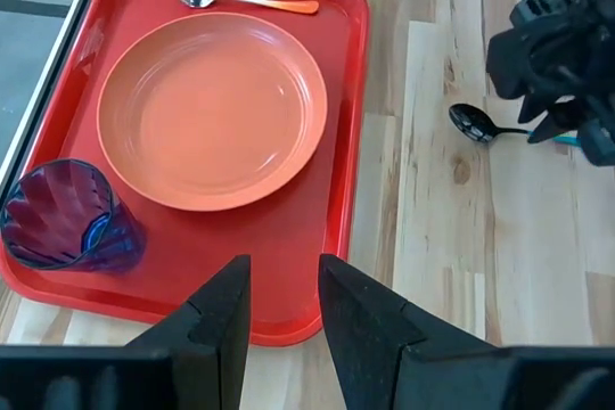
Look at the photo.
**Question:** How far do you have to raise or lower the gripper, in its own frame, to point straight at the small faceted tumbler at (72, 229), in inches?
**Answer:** Move 3.5 in down.

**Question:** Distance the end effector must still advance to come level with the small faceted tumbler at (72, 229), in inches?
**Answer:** About 9.5 in, forward only.

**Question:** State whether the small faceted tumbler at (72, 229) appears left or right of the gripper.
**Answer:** Easy: left.

